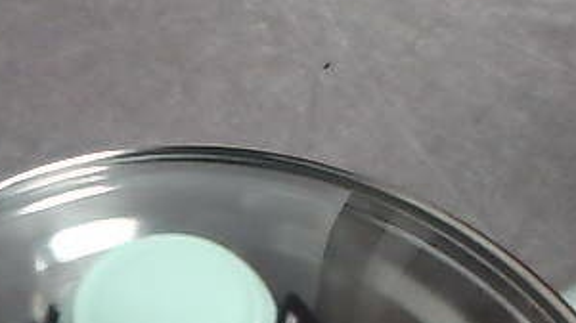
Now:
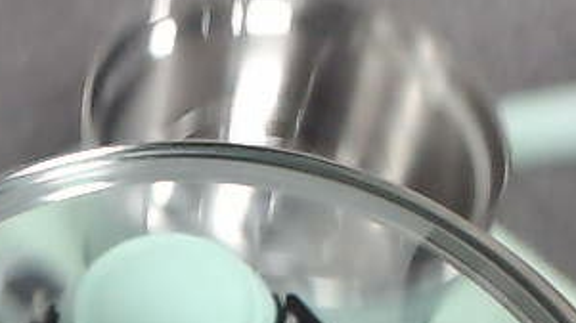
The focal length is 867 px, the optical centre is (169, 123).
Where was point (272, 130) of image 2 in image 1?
out of view
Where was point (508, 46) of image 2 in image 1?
[470, 140]
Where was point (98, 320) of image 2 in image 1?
moved
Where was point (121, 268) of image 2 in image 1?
moved
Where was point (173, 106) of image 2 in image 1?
out of view
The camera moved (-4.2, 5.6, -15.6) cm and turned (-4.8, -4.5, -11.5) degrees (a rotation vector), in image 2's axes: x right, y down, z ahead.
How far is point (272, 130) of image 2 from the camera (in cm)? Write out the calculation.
In image 1: out of view, so can't triangulate
Depth: about 38.6 cm
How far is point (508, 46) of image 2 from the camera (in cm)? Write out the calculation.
In image 1: (470, 140)
Lens distortion: small
Corrected for the turn = (470, 140) rotated by (4.8, 4.5, 11.5) degrees = (545, 136)
Disparity in y = 136 - 46 = 90 px
Pixels from centre = 136 - 123 = 13 px
Depth = (focal length * move down - pixels from centre * move ahead) / disparity = (867 * 5.6 - 13 * (-15.6)) / 90 = (4855.2 - (-202.8)) / 90 = 5058 / 90 = 56.2 cm
